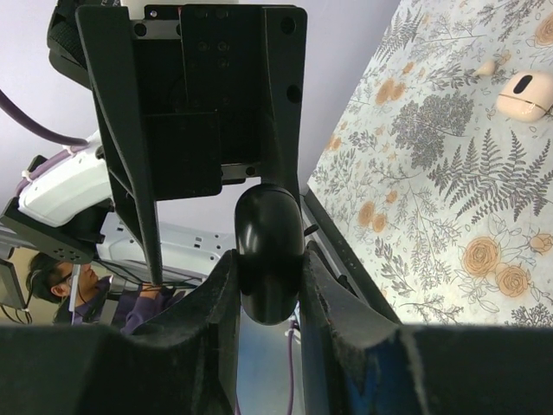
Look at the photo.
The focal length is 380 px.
- Measure the width of the charging case at (530,91) from the image. (Unit: inches) Round it. Format: JSON
- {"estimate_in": 2}
- What is the depth value of the floral table cover at (477,201)? (Unit: inches) Round it. Format: JSON
- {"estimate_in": 15}
- What's the distance from my viewpoint to the charging case at (530,91)? (Unit: inches) Round it. Format: JSON
- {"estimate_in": 13}
